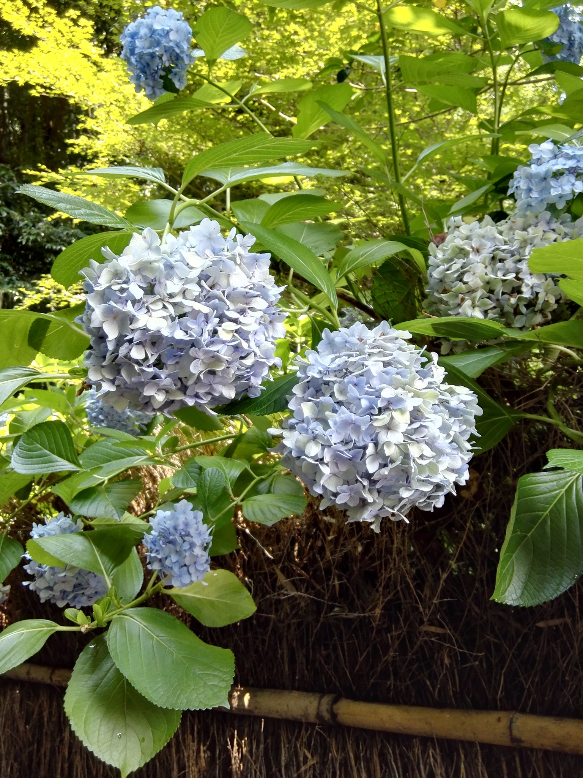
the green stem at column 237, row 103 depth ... 110.4 cm
